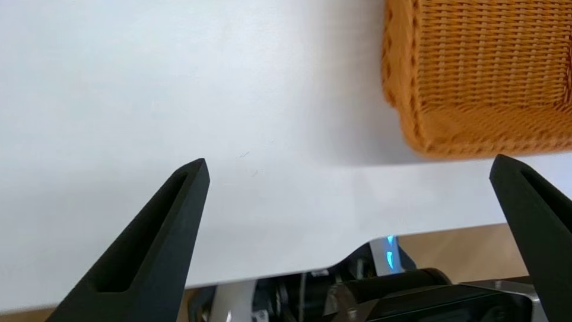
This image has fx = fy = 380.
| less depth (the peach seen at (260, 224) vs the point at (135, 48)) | No peach in view. |
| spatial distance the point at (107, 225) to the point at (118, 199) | 23 mm. |
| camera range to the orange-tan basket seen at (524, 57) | 382 mm. |
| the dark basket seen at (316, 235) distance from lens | Not found. |
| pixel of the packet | Can't see any packet. |
